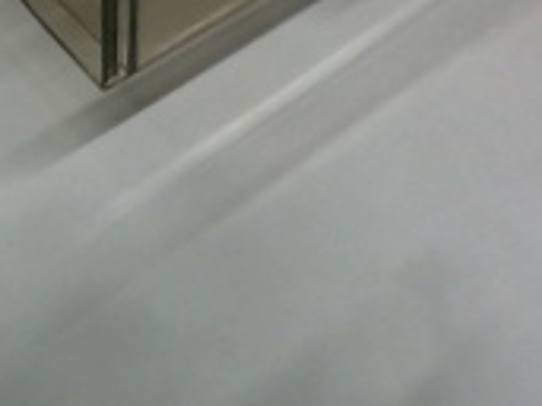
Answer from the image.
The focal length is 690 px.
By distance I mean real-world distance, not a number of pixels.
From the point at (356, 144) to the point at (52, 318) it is 8.5 centimetres.
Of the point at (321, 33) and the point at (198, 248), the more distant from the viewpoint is the point at (321, 33).
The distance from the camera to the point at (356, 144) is 17.6 centimetres.
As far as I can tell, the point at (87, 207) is 15.7 centimetres from the camera.
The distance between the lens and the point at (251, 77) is 18.4 centimetres.
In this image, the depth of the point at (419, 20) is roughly 20.2 centimetres.
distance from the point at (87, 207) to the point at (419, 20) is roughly 10.9 centimetres
